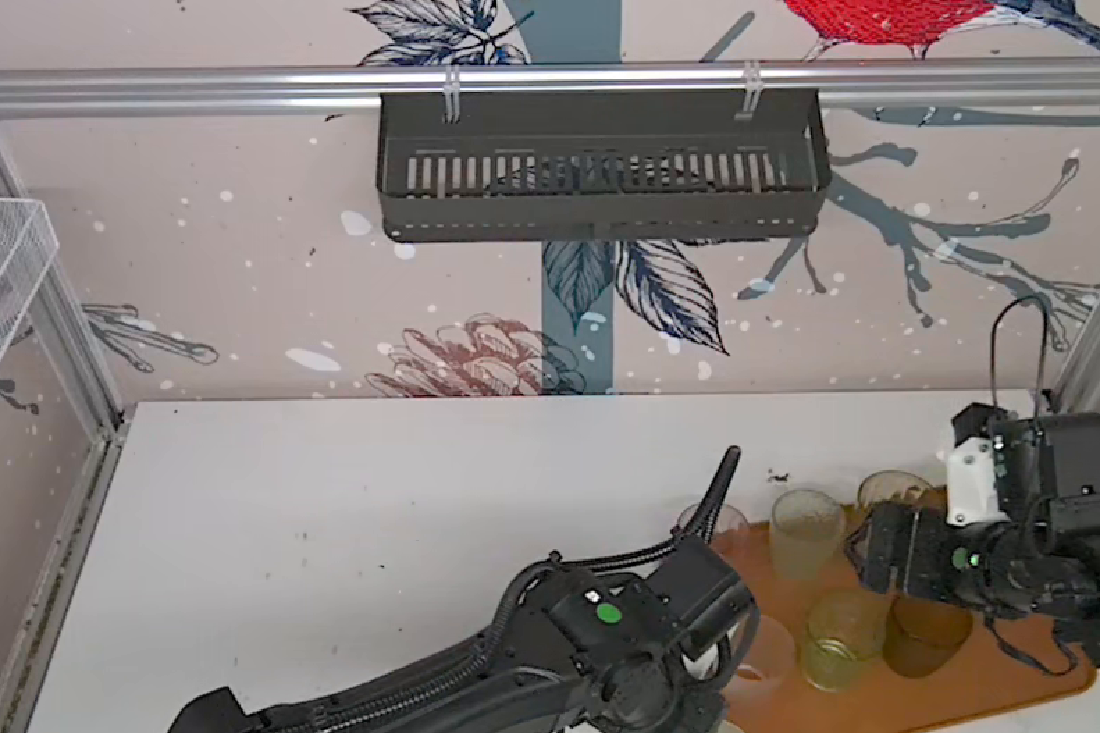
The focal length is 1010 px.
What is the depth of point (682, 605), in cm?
64.0
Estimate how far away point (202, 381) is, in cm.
123.1
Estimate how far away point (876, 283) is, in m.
1.15
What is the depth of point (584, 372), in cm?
124.0
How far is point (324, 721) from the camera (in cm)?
47.8
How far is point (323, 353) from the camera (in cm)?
121.9
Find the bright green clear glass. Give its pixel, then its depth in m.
(843, 639), 0.999 m
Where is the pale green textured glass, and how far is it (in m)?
(805, 525), 1.058 m
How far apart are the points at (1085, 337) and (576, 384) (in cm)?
60.4
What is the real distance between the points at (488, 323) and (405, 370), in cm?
12.6
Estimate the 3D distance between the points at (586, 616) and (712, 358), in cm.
70.6
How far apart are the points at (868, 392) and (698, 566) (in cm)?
70.8
